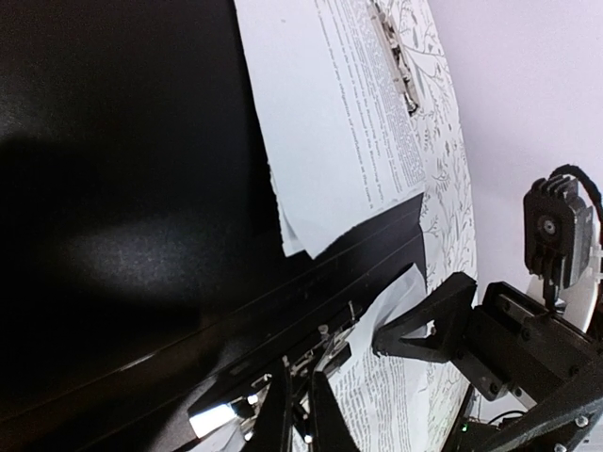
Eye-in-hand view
<question>Estimate the camera's range to the surface at (483, 330). Tell me briefly.</question>
<answer>The camera is 183 millimetres from the surface at (483, 330).</answer>
<question>please estimate depth for the surface at (327, 252)
Tell me briefly.</question>
<answer>That's 146 millimetres.</answer>
<question>the surface at (294, 246) or the surface at (158, 179) nearer to camera
Tell me briefly.</question>
<answer>The closer one is the surface at (158, 179).</answer>
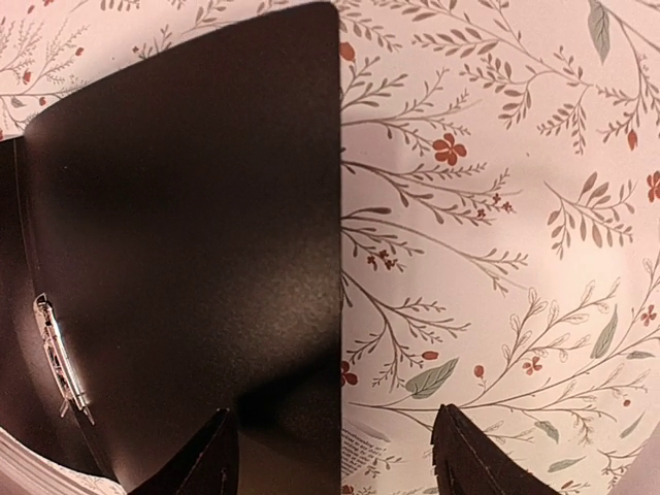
<question>Estimate the camera's range to the surface at (411, 391). Tell me briefly.</question>
<answer>The camera is 179 millimetres from the surface at (411, 391).</answer>
<question>please estimate depth for the surface at (161, 119)
Tell me briefly.</question>
<answer>That's 137 millimetres.</answer>
<question>the surface at (590, 284) or the surface at (35, 256) nearer to camera
Tell me briefly.</question>
<answer>The closer one is the surface at (590, 284).</answer>
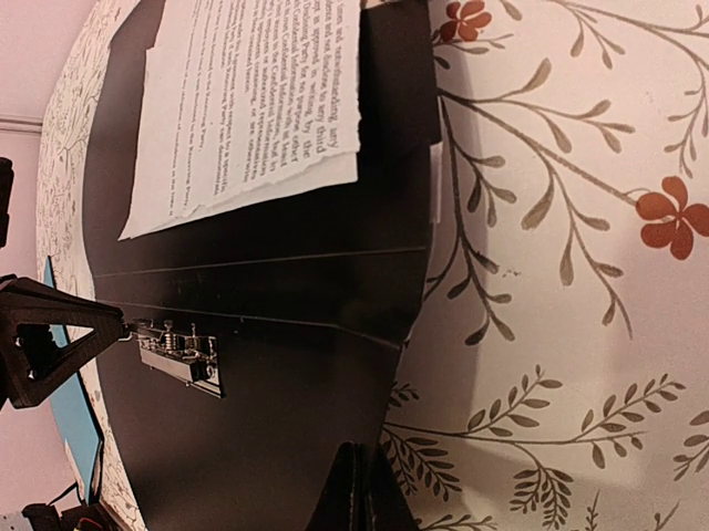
<question>Estimate the camera's range to the surface at (649, 232). Tell me briefly.</question>
<answer>The camera is 67 millimetres from the surface at (649, 232).</answer>
<question>please estimate depth for the surface at (250, 33)
Tell me briefly.</question>
<answer>That's 121 millimetres.</answer>
<question>the surface at (613, 239) or the surface at (470, 208) nearer to camera
Tell me briefly.</question>
<answer>The closer one is the surface at (613, 239).</answer>
